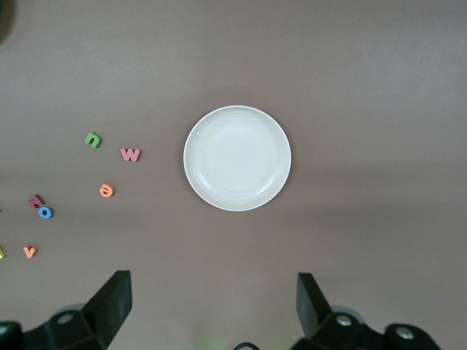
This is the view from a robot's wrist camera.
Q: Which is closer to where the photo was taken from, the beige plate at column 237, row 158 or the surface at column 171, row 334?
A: beige plate at column 237, row 158
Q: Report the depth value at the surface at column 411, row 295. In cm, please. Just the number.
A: 60.8
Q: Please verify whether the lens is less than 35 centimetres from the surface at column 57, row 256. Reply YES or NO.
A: NO
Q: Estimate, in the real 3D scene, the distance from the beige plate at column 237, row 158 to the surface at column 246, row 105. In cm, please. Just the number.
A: 10.1
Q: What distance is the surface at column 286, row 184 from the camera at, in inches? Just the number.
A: 21.9
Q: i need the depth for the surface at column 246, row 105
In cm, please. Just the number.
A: 52.4
